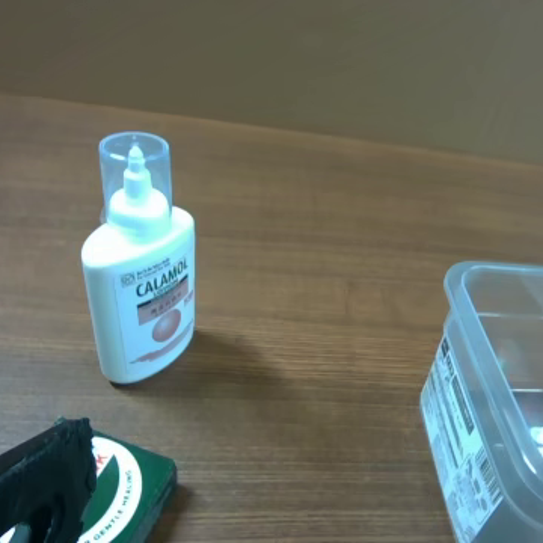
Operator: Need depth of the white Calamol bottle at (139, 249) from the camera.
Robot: around 229mm
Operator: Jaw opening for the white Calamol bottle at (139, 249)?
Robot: around 57mm
